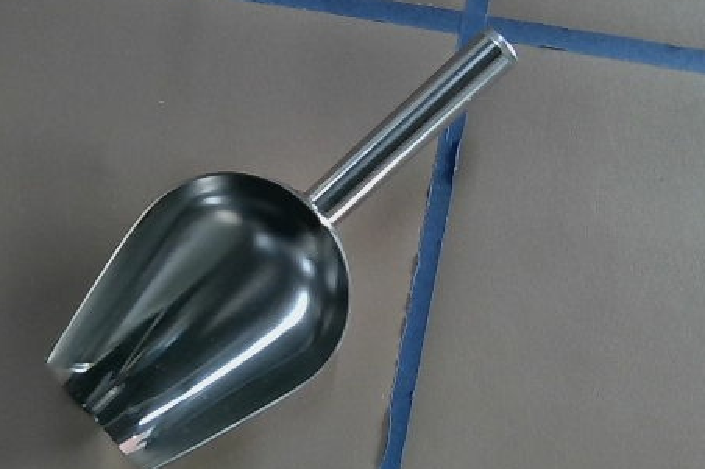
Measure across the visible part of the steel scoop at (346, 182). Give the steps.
Real size ≈ 23.5 cm
Opposite edges: (96, 419), (500, 37)
Size in the image = √((500 - 96)² + (419 - 37)²) = 556 px
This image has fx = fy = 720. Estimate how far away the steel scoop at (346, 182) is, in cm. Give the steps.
Depth = focal length × real size / size in the image = 720 × 23.5 / 556 = 30.4 cm
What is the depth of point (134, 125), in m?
0.332
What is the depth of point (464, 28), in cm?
32.1
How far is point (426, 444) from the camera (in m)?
0.334
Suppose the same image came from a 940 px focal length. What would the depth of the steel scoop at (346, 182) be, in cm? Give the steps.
Depth = focal length × real size / size in the image = 940 × 23.5 / 556 = 39.7 cm
